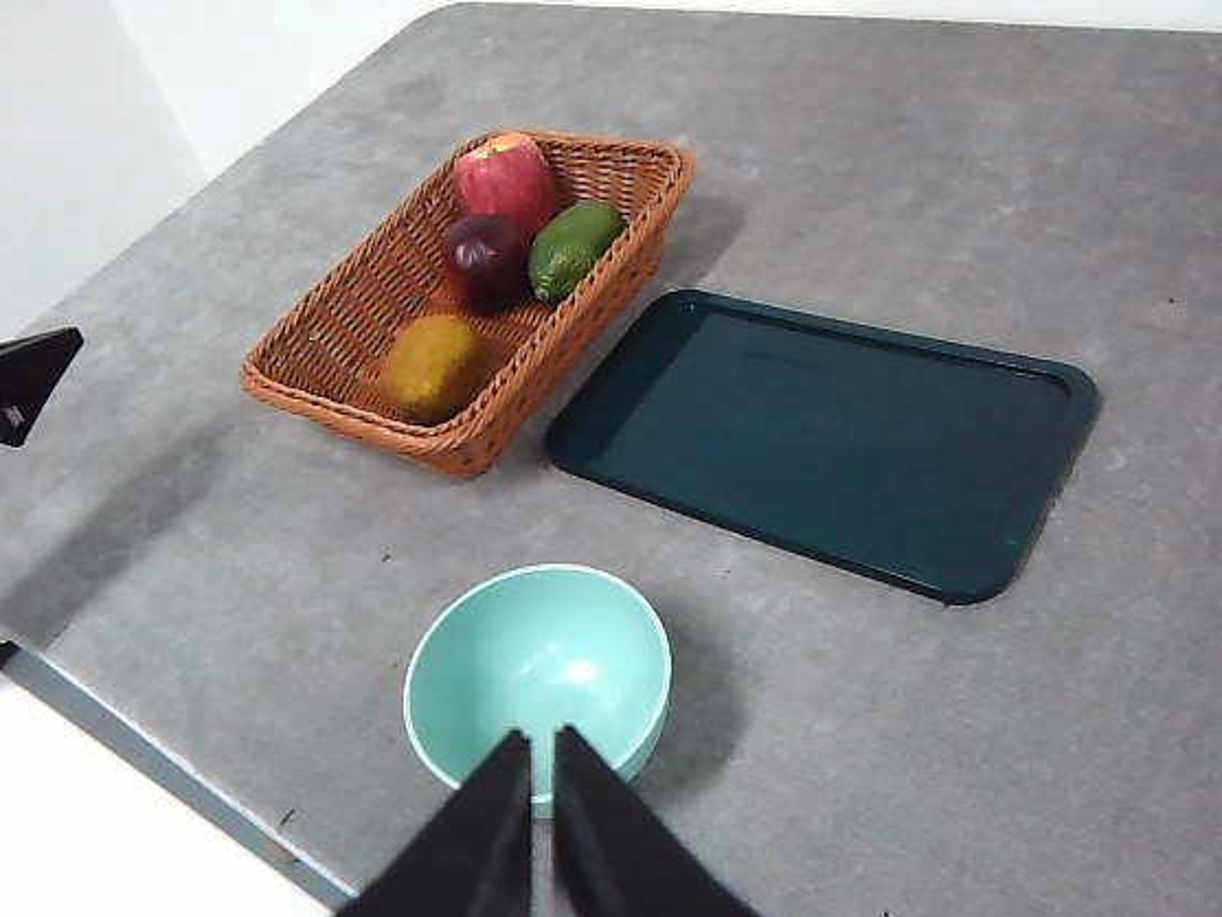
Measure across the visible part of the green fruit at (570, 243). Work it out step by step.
Actual size ~ 7.1 cm
Edge pixels: (533, 286), (606, 204)
Apparent size = sqrt((606 - 533)**2 + (286 - 204)**2) = 110 px
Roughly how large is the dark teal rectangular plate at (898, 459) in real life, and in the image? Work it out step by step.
Actual size ~ 26.6 cm
Edge pixels: (612, 352), (1051, 498)
Apparent size = sqrt((1051 - 612)**2 + (498 - 352)**2) = 463 px
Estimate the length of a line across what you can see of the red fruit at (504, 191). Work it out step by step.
Actual size ~ 6.2 cm
Edge pixels: (466, 211), (548, 170)
Apparent size = sqrt((548 - 466)**2 + (211 - 170)**2) = 92 px
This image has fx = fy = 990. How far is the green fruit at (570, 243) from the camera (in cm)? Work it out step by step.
Depth = focal length * actual size / apparent size = 990 * 7.1 / 110 = 63.9 cm
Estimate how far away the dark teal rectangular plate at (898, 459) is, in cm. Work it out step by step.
Depth = focal length * actual size / apparent size = 990 * 26.6 / 463 = 56.9 cm
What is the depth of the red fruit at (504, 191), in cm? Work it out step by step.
Depth = focal length * actual size / apparent size = 990 * 6.2 / 92 = 66.7 cm
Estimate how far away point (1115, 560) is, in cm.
45.3
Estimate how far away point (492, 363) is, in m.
0.626
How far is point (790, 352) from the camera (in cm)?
58.9
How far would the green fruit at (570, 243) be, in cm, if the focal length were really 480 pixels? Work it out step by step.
Depth = focal length * actual size / apparent size = 480 * 7.1 / 110 = 31.0 cm
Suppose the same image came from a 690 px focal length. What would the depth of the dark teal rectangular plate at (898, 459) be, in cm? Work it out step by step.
Depth = focal length * actual size / apparent size = 690 * 26.6 / 463 = 39.6 cm
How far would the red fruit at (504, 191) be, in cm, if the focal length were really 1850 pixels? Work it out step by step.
Depth = focal length * actual size / apparent size = 1850 * 6.2 / 92 = 124.7 cm
